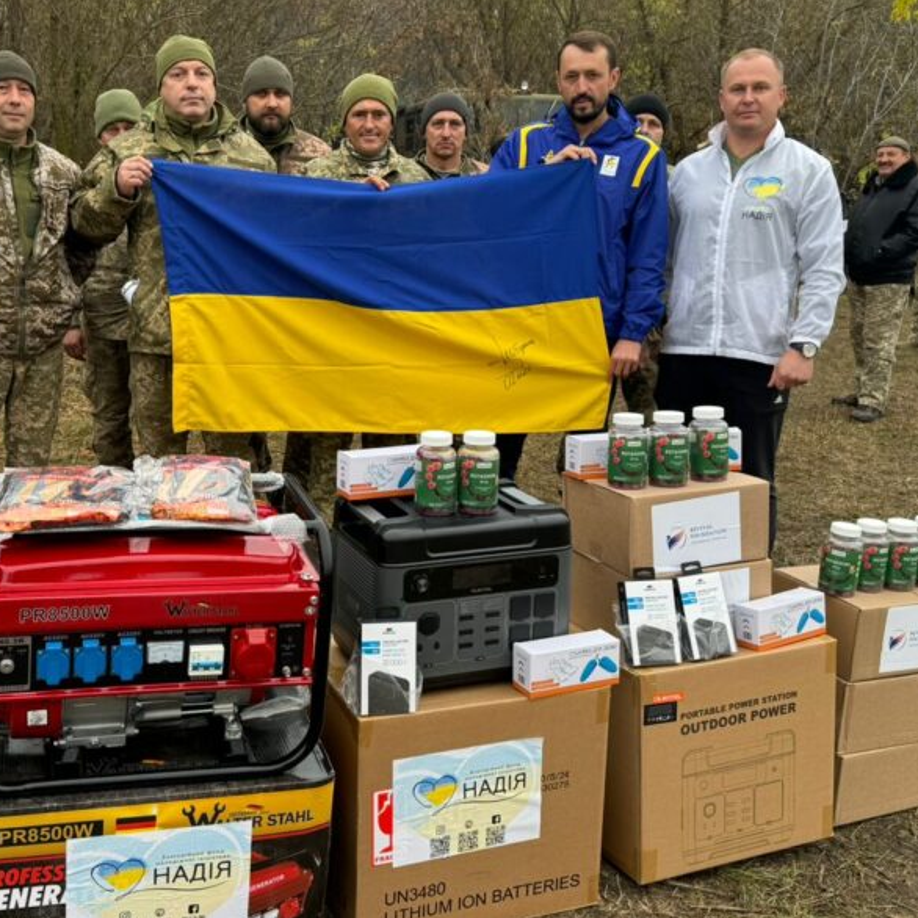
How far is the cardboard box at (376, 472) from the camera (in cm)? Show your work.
Endpoints: (335, 476), (417, 469)
Real size ≈ 21.7 cm
Size in the image = √((417 - 335)² + (476 - 469)²) = 82 px
Focal length ≈ 1060 px
Distance from the camera = focal length × real size / size in the image = 1060 × 21.7 / 82 = 280.5 cm
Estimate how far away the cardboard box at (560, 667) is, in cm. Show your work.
Endpoints: (511, 671), (620, 654)
Real size ≈ 27.3 cm
Size in the image = √((620 - 511)² + (671 - 654)²) = 110 px
Distance from the camera = focal length × real size / size in the image = 1060 × 27.3 / 110 = 263.1 cm
